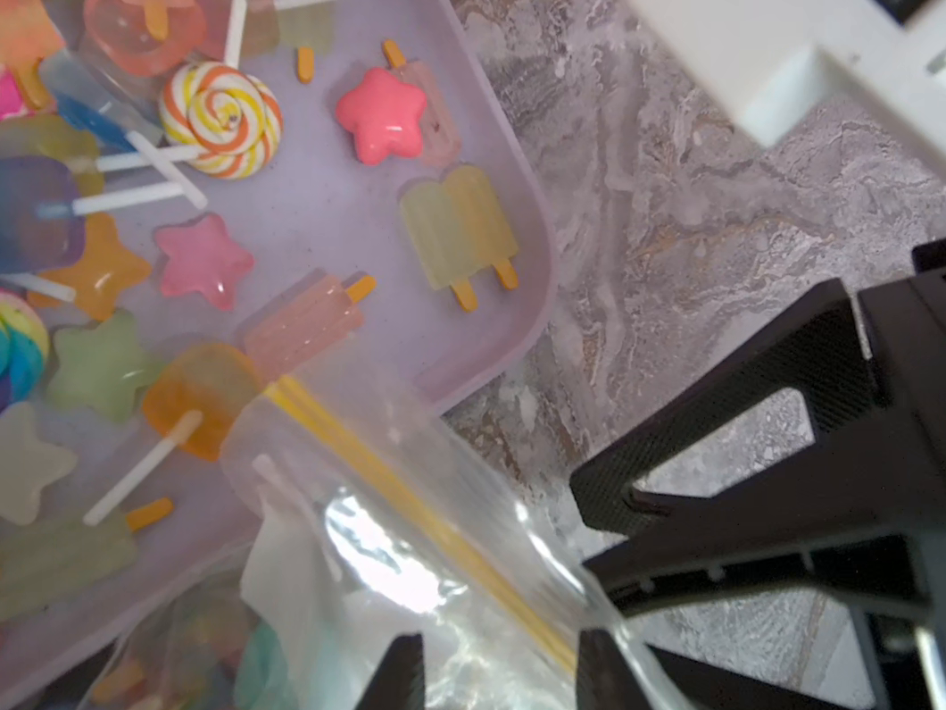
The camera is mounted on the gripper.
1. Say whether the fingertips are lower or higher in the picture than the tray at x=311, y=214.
In the picture, the fingertips appear lower than the tray at x=311, y=214.
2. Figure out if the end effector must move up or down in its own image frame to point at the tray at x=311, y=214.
Go up to aim at the tray at x=311, y=214.
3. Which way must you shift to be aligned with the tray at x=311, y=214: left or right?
left
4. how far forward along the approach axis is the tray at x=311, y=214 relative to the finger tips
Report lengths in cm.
About 8.8 centimetres along the axis.
